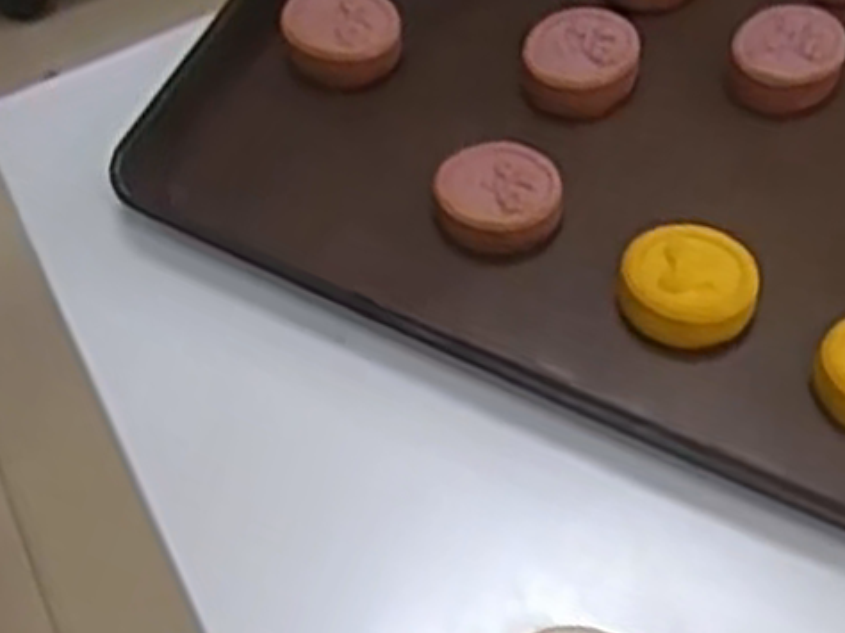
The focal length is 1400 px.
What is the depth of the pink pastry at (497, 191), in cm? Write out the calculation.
Endpoints: (433, 198), (563, 198)
True size ≈ 5.3 cm
Apparent size = 563 - 433 = 130 px
Depth = focal length · true size / apparent size = 1400 · 5.3 / 130 = 57.1 cm
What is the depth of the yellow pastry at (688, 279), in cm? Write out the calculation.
Endpoints: (617, 287), (760, 287)
True size ≈ 5.6 cm
Apparent size = 760 - 617 = 143 px
Depth = focal length · true size / apparent size = 1400 · 5.6 / 143 = 54.8 cm
